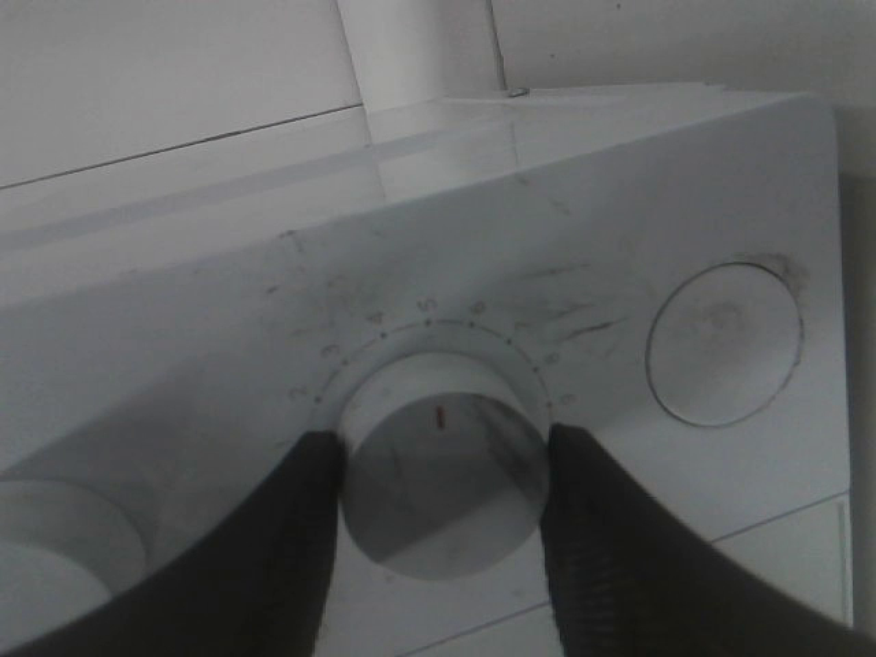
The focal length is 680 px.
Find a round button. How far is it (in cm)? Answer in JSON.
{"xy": [722, 342], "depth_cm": 14.5}
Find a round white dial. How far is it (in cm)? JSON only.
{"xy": [440, 440], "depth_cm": 11.4}
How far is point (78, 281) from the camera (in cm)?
11.7
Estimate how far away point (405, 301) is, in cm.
12.6
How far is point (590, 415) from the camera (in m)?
0.141
